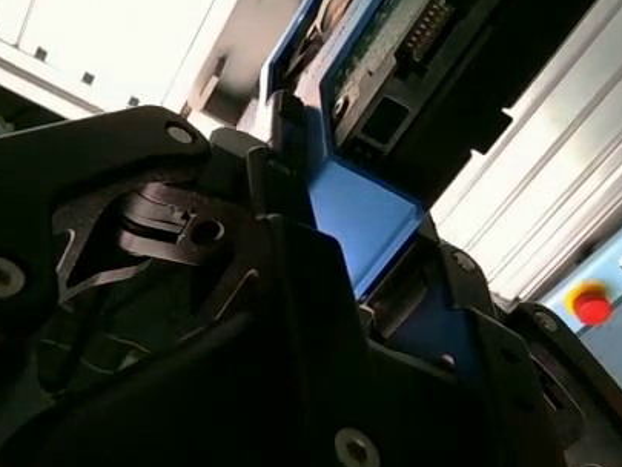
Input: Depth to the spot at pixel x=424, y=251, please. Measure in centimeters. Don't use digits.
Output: thirteen centimetres
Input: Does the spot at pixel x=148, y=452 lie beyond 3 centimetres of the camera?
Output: yes
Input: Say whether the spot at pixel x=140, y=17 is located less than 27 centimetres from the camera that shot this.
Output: no
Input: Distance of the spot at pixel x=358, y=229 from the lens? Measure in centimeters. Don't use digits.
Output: thirteen centimetres
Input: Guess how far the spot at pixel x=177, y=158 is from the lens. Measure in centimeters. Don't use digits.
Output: ten centimetres
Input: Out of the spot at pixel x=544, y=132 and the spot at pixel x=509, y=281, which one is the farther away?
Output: the spot at pixel x=509, y=281
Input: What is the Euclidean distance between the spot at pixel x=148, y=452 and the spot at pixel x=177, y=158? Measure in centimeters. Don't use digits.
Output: five centimetres
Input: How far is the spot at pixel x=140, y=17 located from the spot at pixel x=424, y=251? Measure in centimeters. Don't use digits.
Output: thirty-eight centimetres
